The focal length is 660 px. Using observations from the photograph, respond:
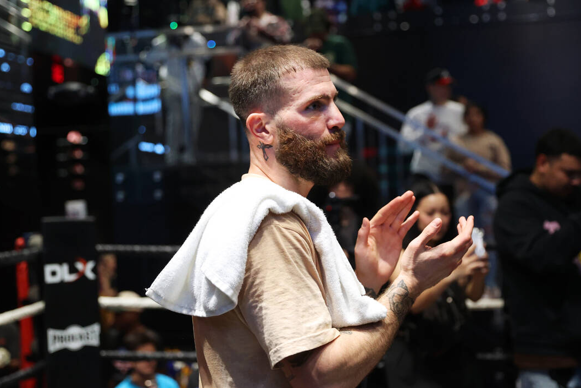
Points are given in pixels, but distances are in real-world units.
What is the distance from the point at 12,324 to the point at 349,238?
2.39 metres

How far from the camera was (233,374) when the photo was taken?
5.01 feet

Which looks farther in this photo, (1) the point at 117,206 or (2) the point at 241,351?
(1) the point at 117,206

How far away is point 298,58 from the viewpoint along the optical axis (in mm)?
1635

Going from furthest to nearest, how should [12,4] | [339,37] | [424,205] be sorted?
1. [339,37]
2. [12,4]
3. [424,205]

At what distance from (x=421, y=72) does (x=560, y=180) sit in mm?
6075

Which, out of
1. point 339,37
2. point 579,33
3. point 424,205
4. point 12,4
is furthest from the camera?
point 579,33

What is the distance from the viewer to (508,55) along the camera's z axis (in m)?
8.97

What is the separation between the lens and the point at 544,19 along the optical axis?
873cm

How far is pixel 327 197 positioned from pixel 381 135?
493 centimetres

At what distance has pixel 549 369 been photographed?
3292 millimetres

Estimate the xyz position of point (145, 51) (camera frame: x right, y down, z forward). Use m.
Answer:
(-1.55, -1.52, 7.09)

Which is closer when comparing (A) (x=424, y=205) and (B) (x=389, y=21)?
(A) (x=424, y=205)

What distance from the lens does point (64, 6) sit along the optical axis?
7200 mm

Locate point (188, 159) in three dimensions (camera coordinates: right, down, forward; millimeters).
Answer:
(-1042, -349, 6802)

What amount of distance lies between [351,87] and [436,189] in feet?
13.8

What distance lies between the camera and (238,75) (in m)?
1.68

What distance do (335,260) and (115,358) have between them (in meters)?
2.10

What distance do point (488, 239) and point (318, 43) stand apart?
8.99ft

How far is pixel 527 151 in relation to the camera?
8.81 m

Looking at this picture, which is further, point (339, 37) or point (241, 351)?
point (339, 37)

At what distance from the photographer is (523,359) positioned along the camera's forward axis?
10.9 ft

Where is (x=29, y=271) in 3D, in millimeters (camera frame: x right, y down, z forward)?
(-1882, 559, 4795)
